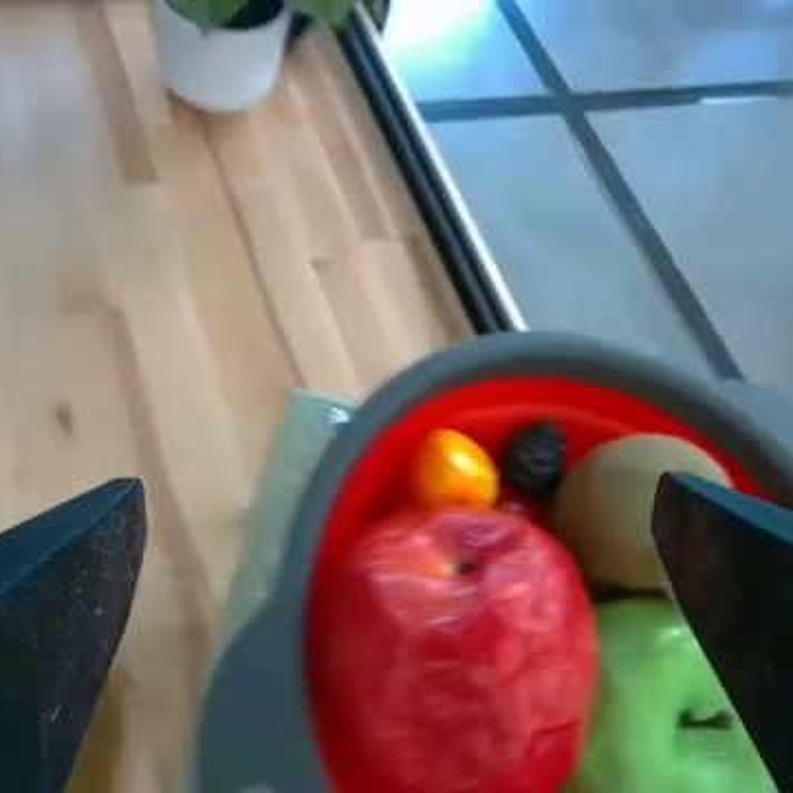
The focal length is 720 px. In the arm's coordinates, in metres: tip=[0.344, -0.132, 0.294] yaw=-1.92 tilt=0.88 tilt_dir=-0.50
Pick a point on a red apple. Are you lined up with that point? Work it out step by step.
Red apple: pixel (454, 617)
Where the gripper would land if lowered straight down: (335, 621)
Gap right in the picture ≈ 0.026 m
Gap up in the picture ≈ -0.001 m
Picture right, in the arm's axes = (cos(yaw), sin(yaw)) = (cos(-1.92), sin(-1.92)) = (-0.342, -0.940)
Picture up, in the arm's axes = (-sin(yaw), cos(yaw)) = (0.940, -0.342)
Move = gap right × picture right + gap up × picture up = 0.026 × (-0.342, -0.940) + (-0.001) × (0.940, -0.342) = (-0.010, -0.024) m
Goal = tip + move = (0.344, -0.132) + (-0.010, -0.024) = (0.334, -0.156) m
Length of the move = √((-0.010)² + (-0.024)²) = 0.026 m
Lined up (within 0.02 m)? 0.026 ≥ 0.02, so no
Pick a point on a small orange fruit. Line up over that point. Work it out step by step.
Small orange fruit: pixel (459, 468)
Where the gripper would land if lowered straight down: (335, 621)
Gap right in the picture ≈ 0.042 m
Gap up in the picture ≈ 0.052 m
Picture right, in the arm's axes = (cos(yaw), sin(yaw)) = (cos(-1.92), sin(-1.92)) = (-0.342, -0.940)
Picture up, in the arm's axes = (-sin(yaw), cos(yaw)) = (0.940, -0.342)
Move = gap right × picture right + gap up × picture up = 0.042 × (-0.342, -0.940) + 0.052 × (0.940, -0.342) = (0.035, -0.057) m
Goal = tip + move = (0.344, -0.132) + (0.035, -0.057) = (0.379, -0.189) m
Length of the move = √(0.035² + (-0.057)²) = 0.067 m
Lined up already (within 0.02 m)? 0.067 ≥ 0.02, so no
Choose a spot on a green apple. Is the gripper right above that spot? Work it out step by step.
Green apple: pixel (668, 688)
Where the gripper would land if lowered straight down: (335, 621)
Gap right in the picture ≈ 0.100 m
Gap up in the picture ≈ -0.011 m
Picture right, in the arm's axes = (cos(yaw), sin(yaw)) = (cos(-1.92), sin(-1.92)) = (-0.342, -0.940)
Picture up, in the arm's axes = (-sin(yaw), cos(yaw)) = (0.940, -0.342)
Move = gap right × picture right + gap up × picture up = 0.100 × (-0.342, -0.940) + (-0.011) × (0.940, -0.342) = (-0.045, -0.090) m
Goal = tip + move = (0.344, -0.132) + (-0.045, -0.090) = (0.299, -0.222) m
Length of the move = √((-0.045)² + (-0.090)²) = 0.101 m
Lined up (within 0.02 m)? 0.101 ≥ 0.02, so no
